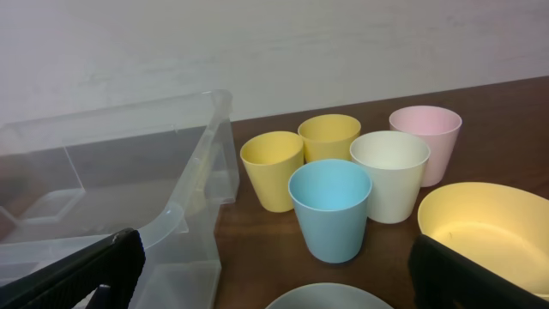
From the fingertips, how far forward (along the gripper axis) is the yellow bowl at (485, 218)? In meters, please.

0.154 meters

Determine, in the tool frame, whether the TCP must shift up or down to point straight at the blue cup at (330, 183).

down

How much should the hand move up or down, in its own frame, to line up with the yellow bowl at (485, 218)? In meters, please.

0.103 meters down

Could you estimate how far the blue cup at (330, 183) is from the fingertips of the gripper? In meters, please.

0.202 meters

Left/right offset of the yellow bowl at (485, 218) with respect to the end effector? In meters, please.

0.213 meters to the right

